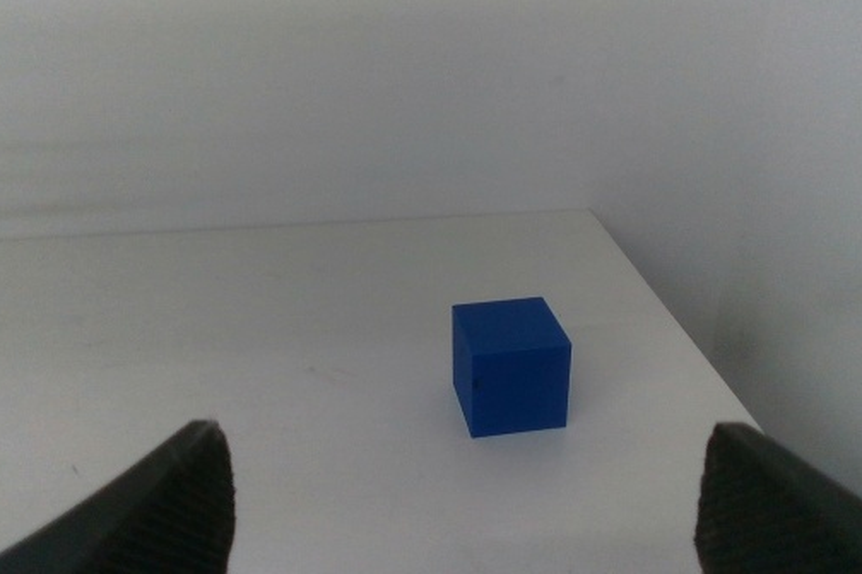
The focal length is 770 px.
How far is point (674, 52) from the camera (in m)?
0.63
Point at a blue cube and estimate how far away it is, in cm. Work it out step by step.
Position in the image: (510, 364)
Endpoints: (505, 301), (520, 432)
Span in pixels = √((520 - 505)² + (432 - 301)²) = 132 px
True span ≈ 6.9 cm
Depth = focal length × true span / span in pixels = 770 × 6.9 / 132 = 40.2 cm
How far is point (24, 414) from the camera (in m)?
0.42
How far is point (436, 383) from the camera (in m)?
0.45
